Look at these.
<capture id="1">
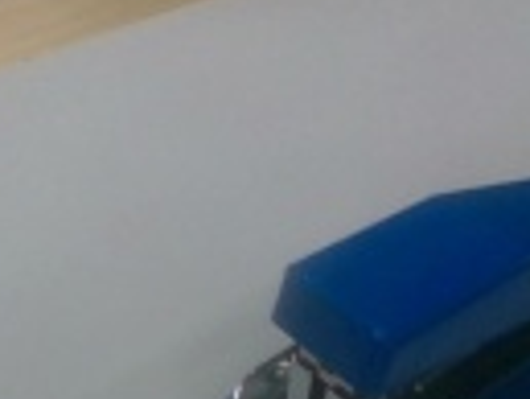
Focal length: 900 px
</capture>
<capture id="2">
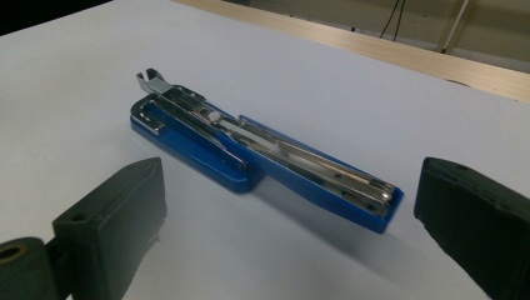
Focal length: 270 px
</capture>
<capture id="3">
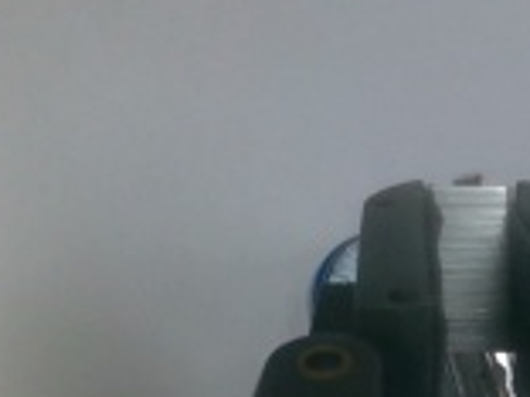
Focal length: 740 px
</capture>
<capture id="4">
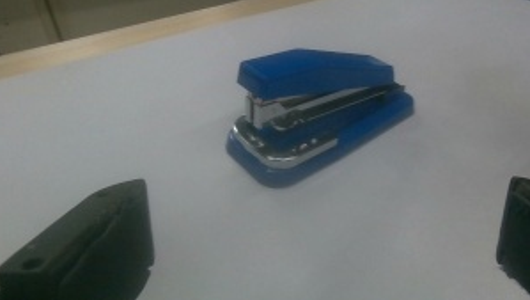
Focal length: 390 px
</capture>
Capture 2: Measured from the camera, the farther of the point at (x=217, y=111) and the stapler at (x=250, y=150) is the point at (x=217, y=111).
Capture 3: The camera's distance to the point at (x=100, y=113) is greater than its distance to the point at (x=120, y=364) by 3.0 centimetres.
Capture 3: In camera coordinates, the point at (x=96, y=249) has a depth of 18.2 centimetres.
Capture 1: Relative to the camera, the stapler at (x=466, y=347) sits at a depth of 16.4 centimetres.
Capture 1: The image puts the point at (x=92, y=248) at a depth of 24.3 centimetres.
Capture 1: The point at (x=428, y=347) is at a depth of 15.4 centimetres.
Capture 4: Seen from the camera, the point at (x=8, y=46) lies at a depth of 125.1 centimetres.
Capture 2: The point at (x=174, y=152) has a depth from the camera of 20.3 centimetres.
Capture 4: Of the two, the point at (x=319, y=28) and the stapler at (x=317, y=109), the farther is the point at (x=319, y=28).
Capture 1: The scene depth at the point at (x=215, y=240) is 25.0 centimetres.
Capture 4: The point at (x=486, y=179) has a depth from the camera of 22.1 centimetres.
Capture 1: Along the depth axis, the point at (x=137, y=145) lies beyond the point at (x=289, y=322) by 13.0 centimetres.
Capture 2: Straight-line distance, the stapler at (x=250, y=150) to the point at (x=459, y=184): 11.2 centimetres.
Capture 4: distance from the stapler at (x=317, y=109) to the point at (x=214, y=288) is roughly 12.1 centimetres
